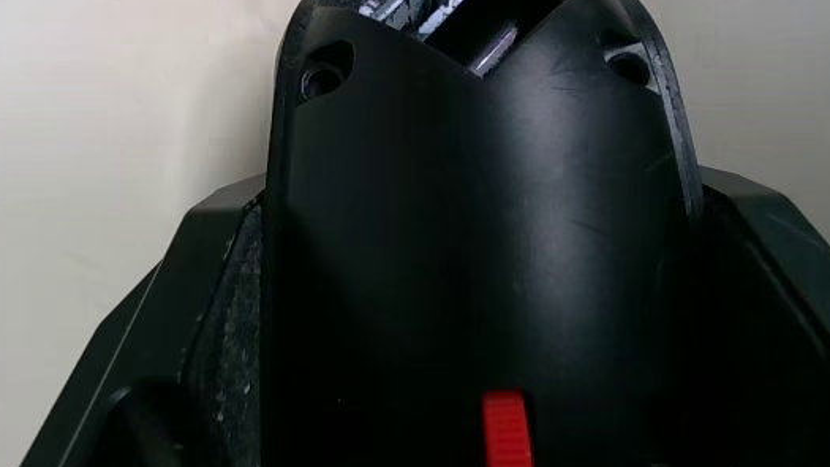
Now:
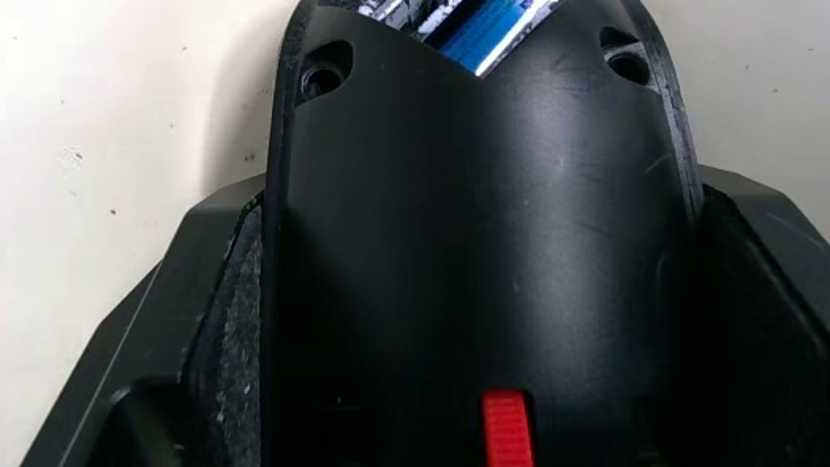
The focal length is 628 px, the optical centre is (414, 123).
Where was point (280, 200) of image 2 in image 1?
on the gripper
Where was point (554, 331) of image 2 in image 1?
moved
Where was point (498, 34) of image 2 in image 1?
moved
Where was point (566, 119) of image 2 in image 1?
moved
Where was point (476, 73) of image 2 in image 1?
moved
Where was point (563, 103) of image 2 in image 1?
moved
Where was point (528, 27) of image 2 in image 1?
moved
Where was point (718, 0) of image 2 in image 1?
hidden
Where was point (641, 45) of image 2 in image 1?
on the gripper
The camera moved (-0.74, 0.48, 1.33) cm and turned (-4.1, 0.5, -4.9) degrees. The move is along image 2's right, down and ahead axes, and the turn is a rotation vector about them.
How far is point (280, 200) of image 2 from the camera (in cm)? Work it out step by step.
In image 1: it moves with the camera, so can't triangulate
Depth by eye ≈ 7.9 cm
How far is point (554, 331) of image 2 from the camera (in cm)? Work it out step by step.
In image 1: it moved, so can't triangulate
Depth by eye ≈ 7.1 cm
